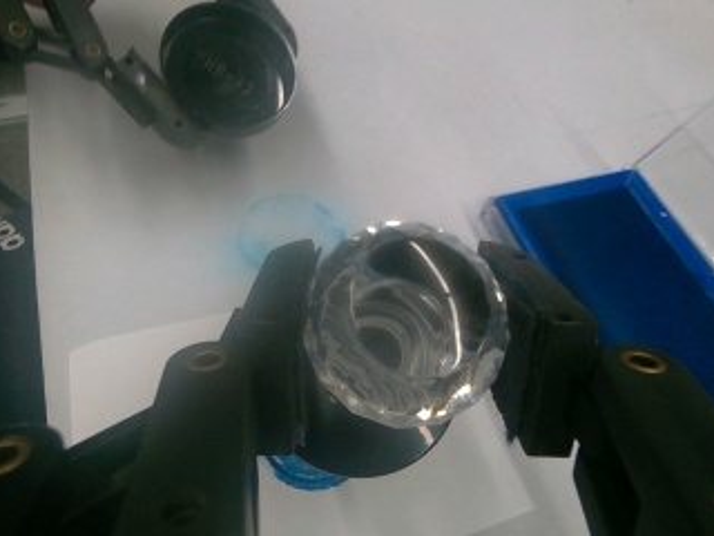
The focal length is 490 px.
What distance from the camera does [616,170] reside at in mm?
270

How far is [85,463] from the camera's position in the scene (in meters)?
0.062

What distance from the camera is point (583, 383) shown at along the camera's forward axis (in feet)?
0.249

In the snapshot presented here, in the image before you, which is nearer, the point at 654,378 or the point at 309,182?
the point at 654,378

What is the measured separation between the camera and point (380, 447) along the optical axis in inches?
3.81

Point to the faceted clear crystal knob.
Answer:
(402, 324)

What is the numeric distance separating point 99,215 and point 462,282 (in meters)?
0.187

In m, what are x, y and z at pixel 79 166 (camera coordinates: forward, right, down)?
(0.227, -0.131, -0.048)

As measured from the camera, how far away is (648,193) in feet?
0.785

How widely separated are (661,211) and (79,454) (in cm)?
25.7

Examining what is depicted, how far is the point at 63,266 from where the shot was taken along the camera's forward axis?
0.200 meters

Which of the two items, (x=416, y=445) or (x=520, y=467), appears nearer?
(x=416, y=445)

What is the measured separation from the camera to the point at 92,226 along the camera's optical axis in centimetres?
21.2

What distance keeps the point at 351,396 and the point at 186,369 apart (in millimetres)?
26

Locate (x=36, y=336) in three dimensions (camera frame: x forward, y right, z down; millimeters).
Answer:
(221, -147, 31)

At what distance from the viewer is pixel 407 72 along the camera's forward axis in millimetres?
291

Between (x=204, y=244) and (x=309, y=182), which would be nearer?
(x=204, y=244)

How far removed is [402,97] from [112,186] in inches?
6.37
